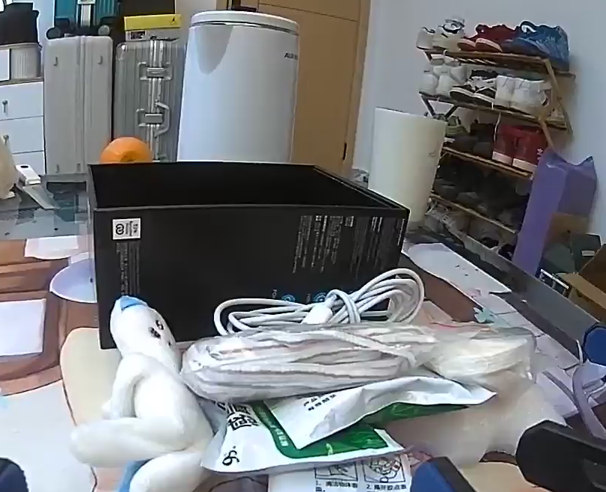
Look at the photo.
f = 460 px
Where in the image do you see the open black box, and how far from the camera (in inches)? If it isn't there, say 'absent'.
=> x=245, y=250, 9 inches
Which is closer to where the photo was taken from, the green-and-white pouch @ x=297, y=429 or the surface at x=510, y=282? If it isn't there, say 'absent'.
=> The green-and-white pouch @ x=297, y=429.
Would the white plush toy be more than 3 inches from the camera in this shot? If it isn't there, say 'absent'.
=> Yes.
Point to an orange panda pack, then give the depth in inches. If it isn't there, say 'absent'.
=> absent
